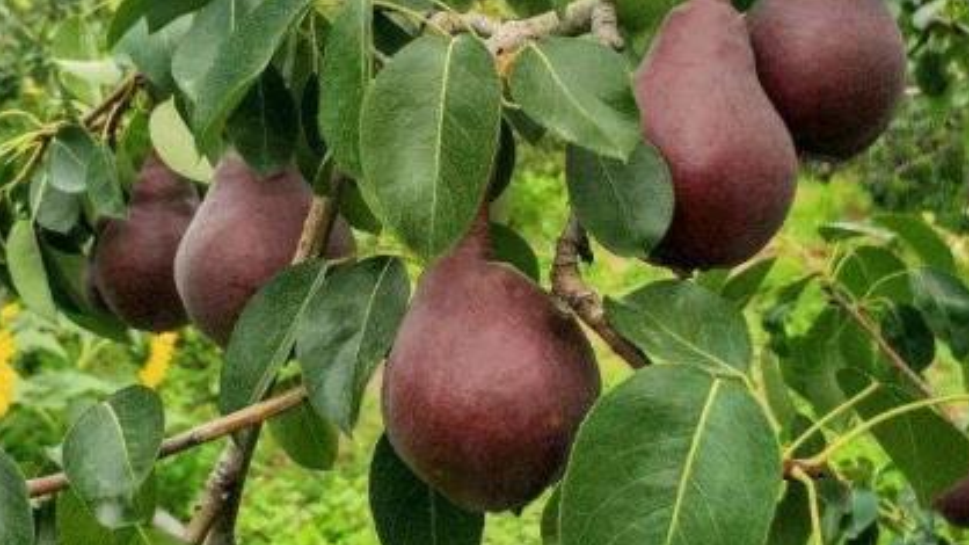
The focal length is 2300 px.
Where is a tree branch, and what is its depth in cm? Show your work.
Position in the image: (193, 434)
Edges: (28, 492), (307, 393)
Size in the image = √((307 - 28)² + (492 - 393)²) = 296 px
Real size ≈ 10.3 cm
Depth = focal length · real size / size in the image = 2300 · 10.3 / 296 = 80.0 cm
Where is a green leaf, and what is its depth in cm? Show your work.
Position in the image: (432, 140)
Edges: (418, 251), (446, 38)
Size in the image = √((446 - 418)² + (251 - 38)²) = 215 px
Real size ≈ 6.9 cm
Depth = focal length · real size / size in the image = 2300 · 6.9 / 215 = 73.8 cm
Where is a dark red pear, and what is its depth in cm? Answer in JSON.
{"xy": [715, 128], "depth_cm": 77.6}
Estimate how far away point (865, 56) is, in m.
0.82
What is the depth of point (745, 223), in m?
0.78
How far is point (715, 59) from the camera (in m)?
0.79
